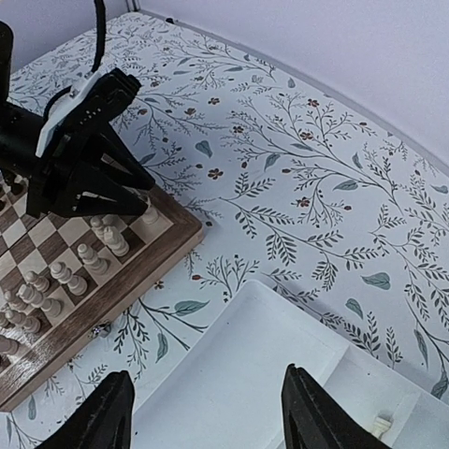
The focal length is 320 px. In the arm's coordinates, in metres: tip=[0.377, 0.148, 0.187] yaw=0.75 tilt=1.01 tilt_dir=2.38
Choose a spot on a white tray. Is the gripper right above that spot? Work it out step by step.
White tray: pixel (217, 401)
Spot straight below the gripper: (226, 395)
Offset right in the image ≈ -0.008 m
Offset up in the image ≈ -0.005 m
Image right, in the arm's axes = (cos(yaw), sin(yaw)) = (cos(0.75), sin(0.75)) = (0.732, 0.682)
Image up, in the arm's axes = (-sin(yaw), cos(yaw)) = (-0.682, 0.732)
Move = offset right · image right + offset up · image up = -0.008 · (0.732, 0.682) + (-0.005) · (-0.682, 0.732) = (-0.002, -0.009) m
Target = tip + move = (0.377, 0.148) + (-0.002, -0.009) = (0.375, 0.139) m
Length of the move = √((-0.002)² + (-0.009)²) = 0.009 m
Lined up (within 0.02 m)? 0.009 < 0.02, so yes
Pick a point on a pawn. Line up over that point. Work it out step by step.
Pawn: pixel (41, 280)
Spot straight below the gripper: (226, 395)
Offset right in the image ≈ -0.175 m
Offset up in the image ≈ 0.101 m
Image right, in the arm's axes = (cos(yaw), sin(yaw)) = (cos(0.75), sin(0.75)) = (0.732, 0.682)
Image up, in the arm's axes = (-sin(yaw), cos(yaw)) = (-0.682, 0.732)
Move = offset right · image right + offset up · image up = -0.175 · (0.732, 0.682) + 0.101 · (-0.682, 0.732) = (-0.197, -0.045) m
Target = tip + move = (0.377, 0.148) + (-0.197, -0.045) = (0.180, 0.103) m
Length of the move = √((-0.197)² + (-0.045)²) = 0.202 m
Lined up before the move (within 0.02 m)? 0.202 ≥ 0.02, so no
